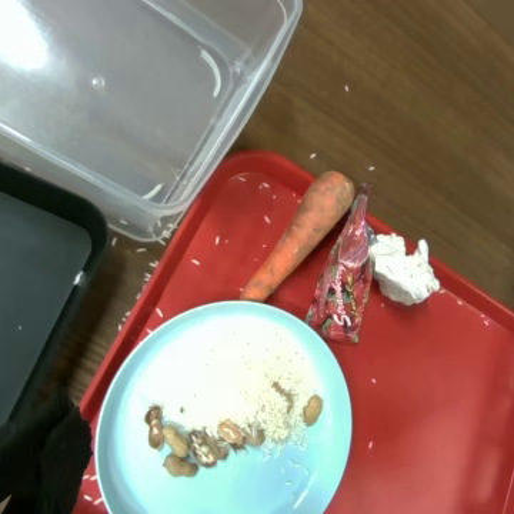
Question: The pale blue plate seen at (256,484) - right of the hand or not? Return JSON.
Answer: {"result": false}

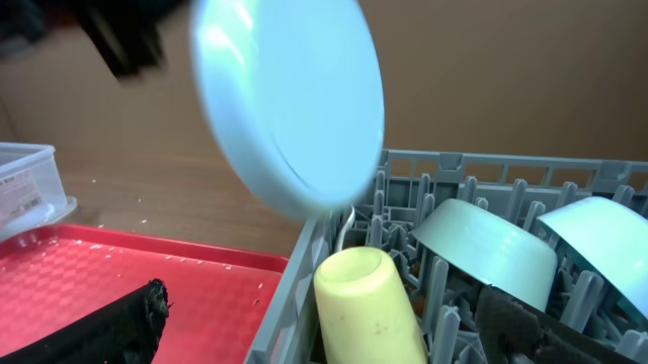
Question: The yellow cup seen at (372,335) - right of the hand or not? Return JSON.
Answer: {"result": true}

